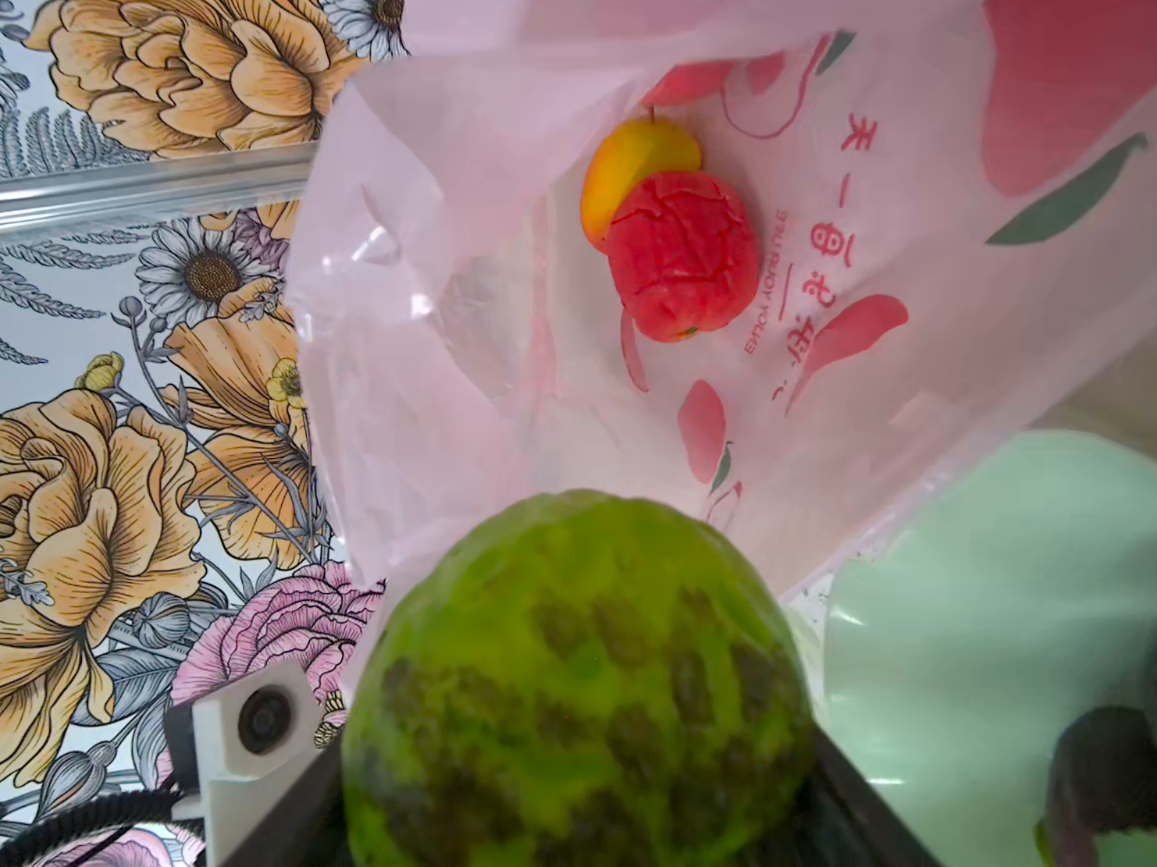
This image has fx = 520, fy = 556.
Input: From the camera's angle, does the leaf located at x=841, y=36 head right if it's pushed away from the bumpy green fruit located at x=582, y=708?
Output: yes
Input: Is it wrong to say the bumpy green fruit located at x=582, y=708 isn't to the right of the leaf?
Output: no
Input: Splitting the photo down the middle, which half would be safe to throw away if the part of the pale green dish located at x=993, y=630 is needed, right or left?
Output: left
